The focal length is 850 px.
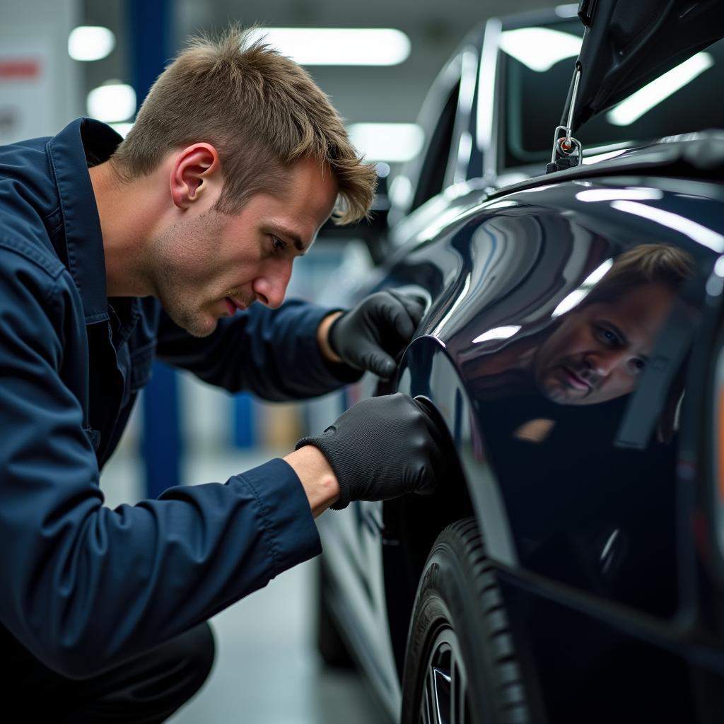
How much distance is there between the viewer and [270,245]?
1.28 m

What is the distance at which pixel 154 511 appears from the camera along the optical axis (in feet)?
3.23

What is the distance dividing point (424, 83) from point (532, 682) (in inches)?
367

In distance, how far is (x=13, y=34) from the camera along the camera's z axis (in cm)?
348

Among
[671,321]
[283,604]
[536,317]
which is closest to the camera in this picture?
[671,321]

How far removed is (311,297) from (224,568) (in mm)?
7710

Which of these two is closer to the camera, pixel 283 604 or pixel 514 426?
pixel 514 426

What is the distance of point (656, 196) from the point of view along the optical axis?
0.80m

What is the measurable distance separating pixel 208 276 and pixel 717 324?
0.83 metres

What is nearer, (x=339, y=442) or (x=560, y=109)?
(x=339, y=442)

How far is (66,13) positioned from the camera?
3.51 m

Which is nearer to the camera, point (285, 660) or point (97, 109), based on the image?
point (285, 660)

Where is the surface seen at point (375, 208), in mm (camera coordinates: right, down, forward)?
(35, -388, 2143)

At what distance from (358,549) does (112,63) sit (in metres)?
8.16

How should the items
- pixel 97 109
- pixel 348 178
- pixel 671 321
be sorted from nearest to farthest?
pixel 671 321, pixel 348 178, pixel 97 109

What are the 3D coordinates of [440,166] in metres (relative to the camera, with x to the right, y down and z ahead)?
(0.21, -0.51, 2.23)

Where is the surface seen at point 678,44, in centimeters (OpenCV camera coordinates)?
(40, -40, 107)

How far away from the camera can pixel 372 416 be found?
104 cm

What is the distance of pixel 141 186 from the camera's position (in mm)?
1297

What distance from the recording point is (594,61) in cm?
109

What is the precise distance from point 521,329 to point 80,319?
61cm

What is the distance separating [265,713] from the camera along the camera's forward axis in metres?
2.33

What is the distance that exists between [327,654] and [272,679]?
7.2 inches
